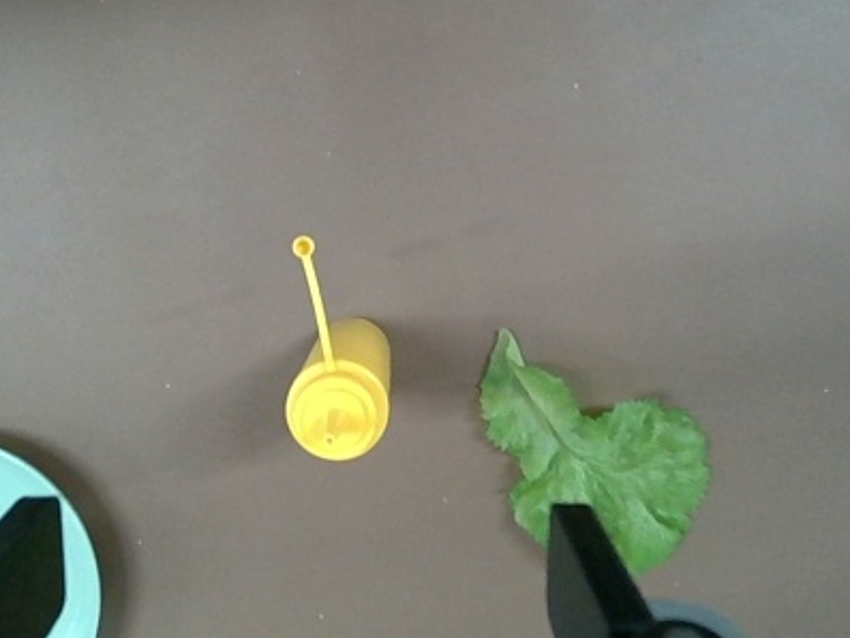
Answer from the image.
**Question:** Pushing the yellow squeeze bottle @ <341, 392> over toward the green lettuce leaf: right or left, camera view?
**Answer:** Right.

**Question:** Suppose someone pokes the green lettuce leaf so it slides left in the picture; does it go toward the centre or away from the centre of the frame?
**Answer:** Toward the centre.

